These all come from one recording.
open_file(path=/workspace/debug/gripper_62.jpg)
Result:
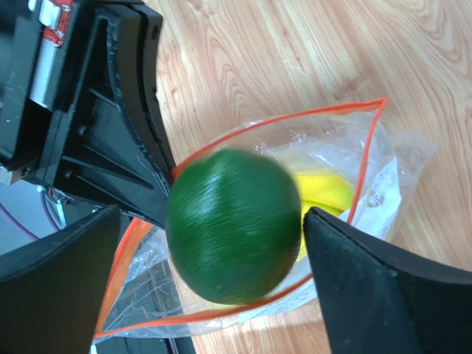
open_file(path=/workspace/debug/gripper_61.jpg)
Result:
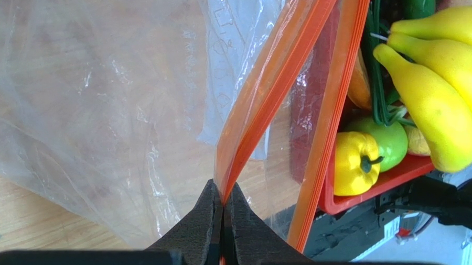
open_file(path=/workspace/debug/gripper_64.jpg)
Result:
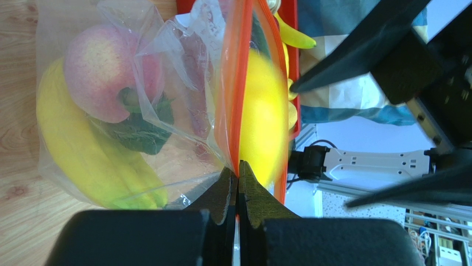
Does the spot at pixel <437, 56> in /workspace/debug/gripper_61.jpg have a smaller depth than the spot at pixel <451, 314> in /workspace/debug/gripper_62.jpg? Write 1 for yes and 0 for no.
0
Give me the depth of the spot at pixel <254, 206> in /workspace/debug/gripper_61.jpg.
427 mm
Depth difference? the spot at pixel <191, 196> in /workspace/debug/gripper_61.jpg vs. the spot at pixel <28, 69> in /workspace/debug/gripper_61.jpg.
110 mm
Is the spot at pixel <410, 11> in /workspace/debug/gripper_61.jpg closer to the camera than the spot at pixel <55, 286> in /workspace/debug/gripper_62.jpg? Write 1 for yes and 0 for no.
0
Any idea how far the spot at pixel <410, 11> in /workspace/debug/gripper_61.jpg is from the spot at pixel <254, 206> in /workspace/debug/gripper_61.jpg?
279 mm
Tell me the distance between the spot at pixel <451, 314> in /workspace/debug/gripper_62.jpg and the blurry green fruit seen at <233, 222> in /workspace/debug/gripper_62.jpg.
80 mm
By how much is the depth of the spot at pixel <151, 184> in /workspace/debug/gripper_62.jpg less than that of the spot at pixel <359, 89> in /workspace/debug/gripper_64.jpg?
434 mm
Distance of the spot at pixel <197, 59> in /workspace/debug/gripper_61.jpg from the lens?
341 mm
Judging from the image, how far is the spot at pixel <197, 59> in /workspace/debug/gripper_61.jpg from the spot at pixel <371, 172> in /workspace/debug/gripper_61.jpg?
229 mm
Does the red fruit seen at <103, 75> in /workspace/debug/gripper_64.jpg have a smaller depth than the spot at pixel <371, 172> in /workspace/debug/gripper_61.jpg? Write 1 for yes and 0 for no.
1
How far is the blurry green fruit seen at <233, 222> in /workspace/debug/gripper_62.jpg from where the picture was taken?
129 mm
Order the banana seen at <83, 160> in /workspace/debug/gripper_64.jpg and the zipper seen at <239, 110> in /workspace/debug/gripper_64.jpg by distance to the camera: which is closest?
the zipper
